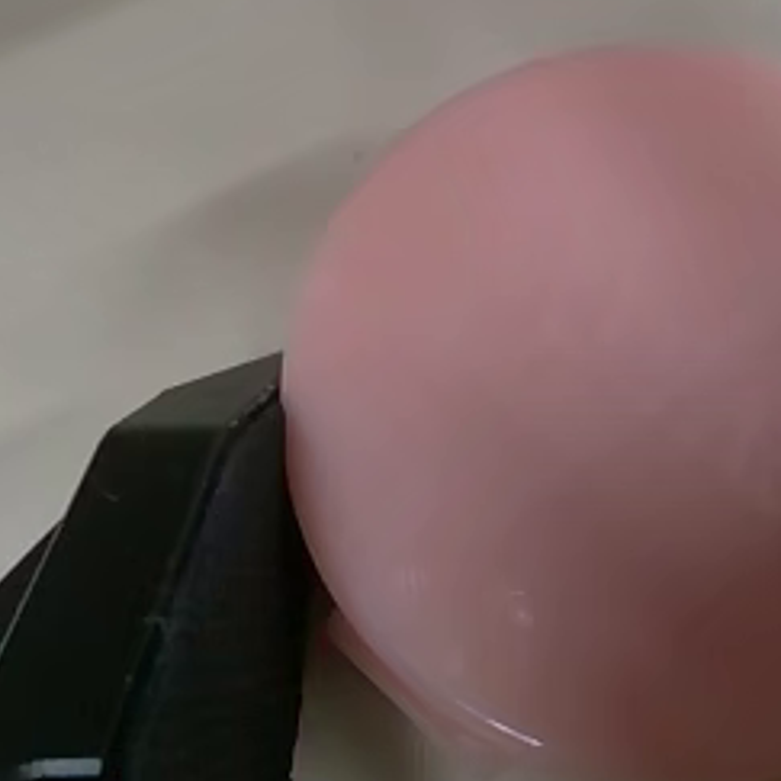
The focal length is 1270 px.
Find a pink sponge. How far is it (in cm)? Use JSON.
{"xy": [666, 361], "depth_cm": 8.7}
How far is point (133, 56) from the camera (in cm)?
12.6
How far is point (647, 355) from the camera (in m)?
0.087
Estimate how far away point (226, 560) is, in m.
0.077
